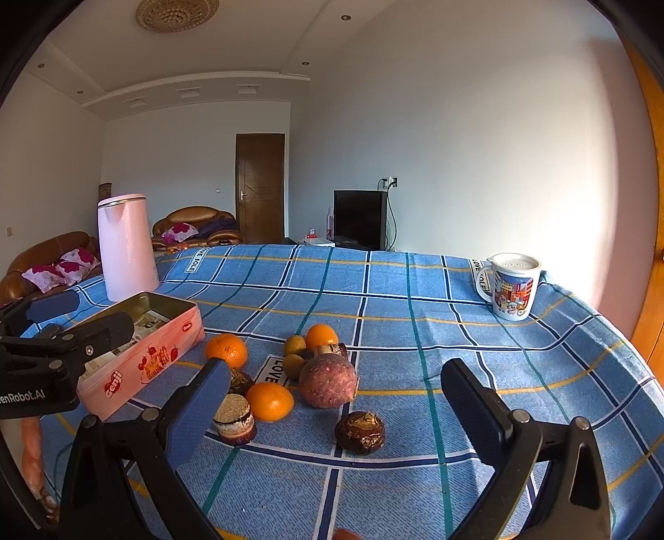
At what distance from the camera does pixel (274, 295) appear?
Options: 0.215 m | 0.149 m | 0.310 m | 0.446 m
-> 0.446 m
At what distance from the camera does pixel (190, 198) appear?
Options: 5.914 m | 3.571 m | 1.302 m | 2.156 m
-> 3.571 m
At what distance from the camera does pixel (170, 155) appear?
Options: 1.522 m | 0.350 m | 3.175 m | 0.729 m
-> 3.175 m
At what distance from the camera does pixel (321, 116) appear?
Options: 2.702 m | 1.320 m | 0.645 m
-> 2.702 m
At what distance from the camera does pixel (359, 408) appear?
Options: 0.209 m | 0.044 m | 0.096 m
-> 0.209 m
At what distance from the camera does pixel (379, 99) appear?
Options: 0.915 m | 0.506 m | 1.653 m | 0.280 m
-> 1.653 m
